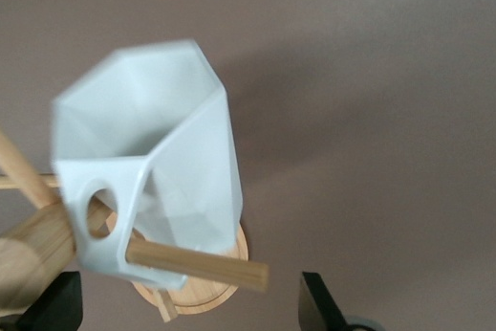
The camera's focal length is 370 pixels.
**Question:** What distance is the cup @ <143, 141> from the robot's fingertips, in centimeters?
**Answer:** Distance is 7.6 centimeters.

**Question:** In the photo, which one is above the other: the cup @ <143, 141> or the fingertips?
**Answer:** In the photo, the cup @ <143, 141> is above the fingertips.

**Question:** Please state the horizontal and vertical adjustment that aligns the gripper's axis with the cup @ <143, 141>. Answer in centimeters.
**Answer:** Go 2.4 centimeters to the left and 6.7 centimeters up.

